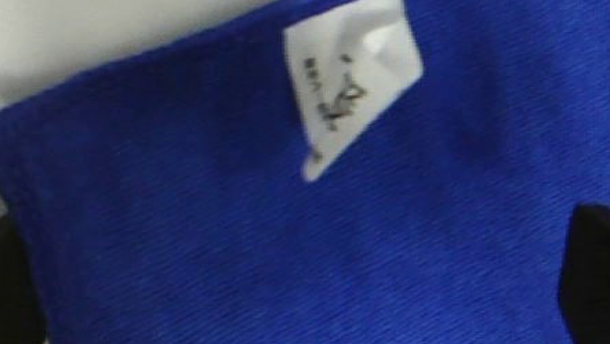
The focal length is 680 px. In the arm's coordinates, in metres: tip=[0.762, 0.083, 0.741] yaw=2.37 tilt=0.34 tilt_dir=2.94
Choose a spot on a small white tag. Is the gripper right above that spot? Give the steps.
Small white tag: pixel (348, 75)
Where the gripper would land: (286, 232)
Gap right in the image ≈ 0.008 m
Gap up in the image ≈ 0.032 m
Image right, in the arm's axes = (cos(yaw), sin(yaw)) = (cos(2.37), sin(2.37)) = (-0.717, 0.697)
Image up, in the arm's axes = (-sin(yaw), cos(yaw)) = (-0.697, -0.717)
Move = gap right × image right + gap up × image up = 0.008 × (-0.717, 0.697) + 0.032 × (-0.697, -0.717) = (-0.028, -0.017) m
Target = tip + move = (0.762, 0.083) + (-0.028, -0.017) = (0.734, 0.066) m
Length of the move = √((-0.028)² + (-0.017)²) = 0.033 m
Lined up (within 0.02 m)? 0.033 ≥ 0.02, so no
